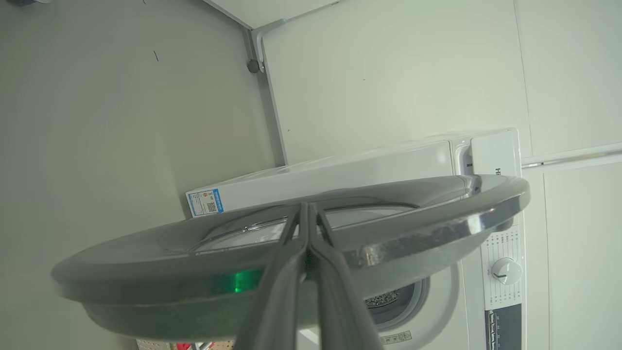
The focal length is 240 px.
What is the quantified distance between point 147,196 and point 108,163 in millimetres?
110

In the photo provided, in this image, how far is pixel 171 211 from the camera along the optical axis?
0.59 meters

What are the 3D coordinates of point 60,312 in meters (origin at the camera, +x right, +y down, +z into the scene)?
(-0.407, 0.203, 0.359)

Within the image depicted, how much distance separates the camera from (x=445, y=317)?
53.5cm

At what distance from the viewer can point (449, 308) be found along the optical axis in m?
0.53

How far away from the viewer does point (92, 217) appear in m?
0.45

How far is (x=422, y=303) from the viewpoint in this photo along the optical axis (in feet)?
1.74

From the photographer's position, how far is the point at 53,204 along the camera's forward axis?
39.2cm

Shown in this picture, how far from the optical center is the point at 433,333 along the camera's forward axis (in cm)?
55.9

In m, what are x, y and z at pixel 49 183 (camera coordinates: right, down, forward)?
(-0.461, -0.006, 0.395)

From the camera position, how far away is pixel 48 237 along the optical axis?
375 mm

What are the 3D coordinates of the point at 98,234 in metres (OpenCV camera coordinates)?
(-0.419, 0.094, 0.453)

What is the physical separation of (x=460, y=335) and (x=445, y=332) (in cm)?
3.2

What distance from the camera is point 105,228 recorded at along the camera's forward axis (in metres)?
0.47
